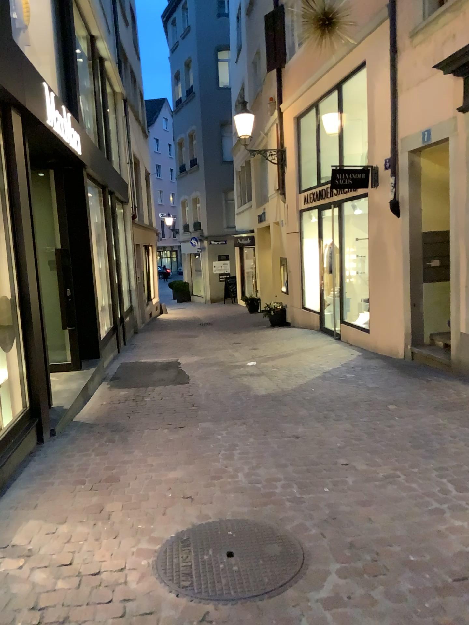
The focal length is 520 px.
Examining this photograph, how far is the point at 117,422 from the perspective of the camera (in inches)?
180

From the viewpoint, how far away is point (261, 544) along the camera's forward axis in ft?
8.11

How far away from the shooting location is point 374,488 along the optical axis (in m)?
3.06

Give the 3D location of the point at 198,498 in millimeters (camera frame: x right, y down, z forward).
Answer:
(-208, 1125, 3016)

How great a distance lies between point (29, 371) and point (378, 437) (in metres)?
2.78

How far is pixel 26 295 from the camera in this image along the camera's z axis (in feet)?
13.2

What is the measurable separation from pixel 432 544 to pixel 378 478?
766mm

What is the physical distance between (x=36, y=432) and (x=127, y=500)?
1.39m

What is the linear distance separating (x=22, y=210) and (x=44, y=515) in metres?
2.28

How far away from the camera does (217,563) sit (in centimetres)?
233

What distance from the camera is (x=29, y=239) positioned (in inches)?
161

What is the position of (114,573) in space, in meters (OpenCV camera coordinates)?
(-0.52, 1.19, 2.28)

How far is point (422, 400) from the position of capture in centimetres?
491

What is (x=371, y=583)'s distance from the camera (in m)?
2.14

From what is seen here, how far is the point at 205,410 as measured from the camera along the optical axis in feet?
16.3

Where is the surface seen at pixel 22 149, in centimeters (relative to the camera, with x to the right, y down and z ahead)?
(-163, -121, 399)

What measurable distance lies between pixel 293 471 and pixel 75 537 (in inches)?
55.7

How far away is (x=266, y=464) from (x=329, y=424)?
3.34 ft
